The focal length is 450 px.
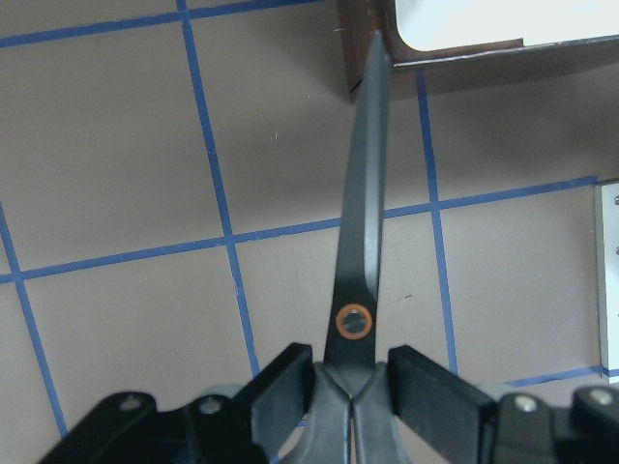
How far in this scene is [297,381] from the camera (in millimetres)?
127

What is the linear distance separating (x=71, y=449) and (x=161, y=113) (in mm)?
448

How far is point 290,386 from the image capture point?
0.403ft

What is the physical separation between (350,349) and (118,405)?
2.60 inches

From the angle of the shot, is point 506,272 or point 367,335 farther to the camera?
point 506,272

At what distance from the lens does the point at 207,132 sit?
0.488 meters

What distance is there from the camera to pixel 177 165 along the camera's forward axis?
1.607 ft

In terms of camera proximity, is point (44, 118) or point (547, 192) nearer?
point (44, 118)

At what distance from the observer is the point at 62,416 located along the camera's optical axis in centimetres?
51.5

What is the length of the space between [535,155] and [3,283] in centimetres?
61.7

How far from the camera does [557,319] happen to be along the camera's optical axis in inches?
21.33

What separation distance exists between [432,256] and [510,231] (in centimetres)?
9.6

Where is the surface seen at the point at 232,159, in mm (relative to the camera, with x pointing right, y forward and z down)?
(-90, 493, -79)

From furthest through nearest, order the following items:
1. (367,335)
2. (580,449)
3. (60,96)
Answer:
(60,96)
(367,335)
(580,449)

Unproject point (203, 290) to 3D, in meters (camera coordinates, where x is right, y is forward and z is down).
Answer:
(-0.125, 0.508, 0.068)

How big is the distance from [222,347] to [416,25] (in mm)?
393

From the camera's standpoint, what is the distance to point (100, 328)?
505 mm

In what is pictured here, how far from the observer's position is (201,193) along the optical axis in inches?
19.50

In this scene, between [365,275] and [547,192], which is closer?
[365,275]

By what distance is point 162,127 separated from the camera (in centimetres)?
48.4

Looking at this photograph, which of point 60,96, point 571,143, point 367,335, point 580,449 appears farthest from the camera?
point 571,143

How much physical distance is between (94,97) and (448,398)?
48.8 centimetres

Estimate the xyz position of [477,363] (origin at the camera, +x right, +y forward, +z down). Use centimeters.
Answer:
(19.8, 54.2, 16.1)
